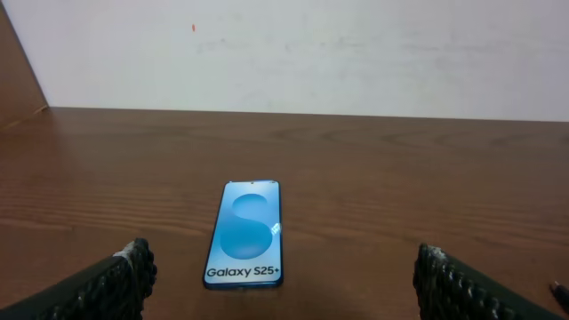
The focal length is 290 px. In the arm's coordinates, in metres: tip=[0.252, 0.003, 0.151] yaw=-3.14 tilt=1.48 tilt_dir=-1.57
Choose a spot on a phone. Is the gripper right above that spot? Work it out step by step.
Phone: pixel (244, 262)
Spot straight below the gripper: below the image
Gap right in the image ≈ -0.041 m
Gap up in the image ≈ 0.124 m
Image right, in the arm's axes = (cos(yaw), sin(yaw)) = (cos(-3.14), sin(-3.14)) = (-1.000, -0.002)
Image up, in the arm's axes = (-sin(yaw), cos(yaw)) = (0.002, -1.000)
Move = gap right × image right + gap up × image up = -0.041 × (-1.000, -0.002) + 0.124 × (0.002, -1.000) = (0.041, -0.124) m
Goal = tip + move = (0.252, 0.003) + (0.041, -0.124) = (0.293, -0.121) m
Distance to move = √(0.041² + (-0.124)²) = 0.131 m
Lined up (within 0.02 m)? 0.131 ≥ 0.02, so no
